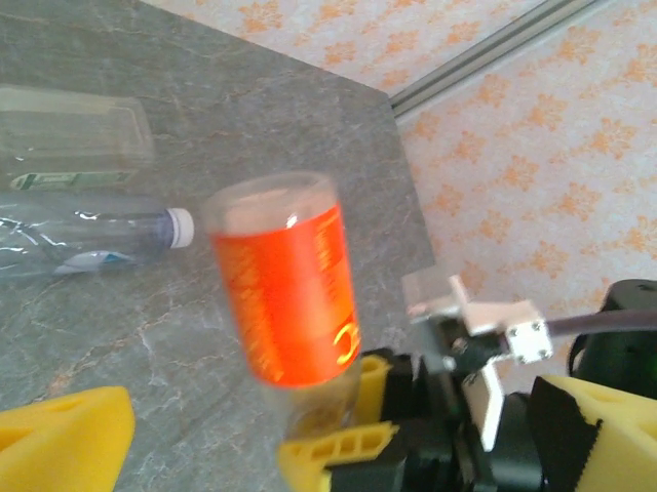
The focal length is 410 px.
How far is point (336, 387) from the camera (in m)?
0.194
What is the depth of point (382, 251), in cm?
57.8
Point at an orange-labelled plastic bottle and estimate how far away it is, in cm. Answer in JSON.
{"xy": [274, 228], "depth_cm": 15.2}
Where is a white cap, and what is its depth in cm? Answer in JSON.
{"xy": [183, 222], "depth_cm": 31.9}
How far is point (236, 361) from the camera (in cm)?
36.7
